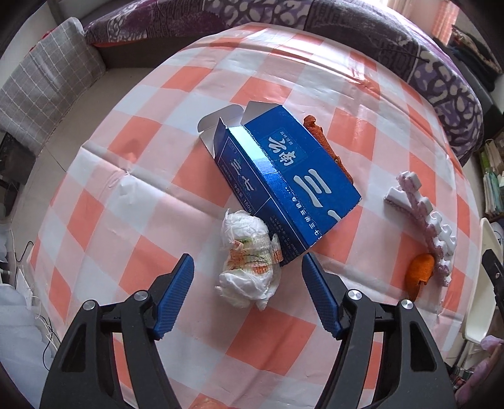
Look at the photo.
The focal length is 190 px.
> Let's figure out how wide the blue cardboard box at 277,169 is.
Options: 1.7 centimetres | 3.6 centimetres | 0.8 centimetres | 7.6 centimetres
7.6 centimetres
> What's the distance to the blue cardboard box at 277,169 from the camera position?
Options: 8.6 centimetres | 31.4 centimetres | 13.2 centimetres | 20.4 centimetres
13.2 centimetres
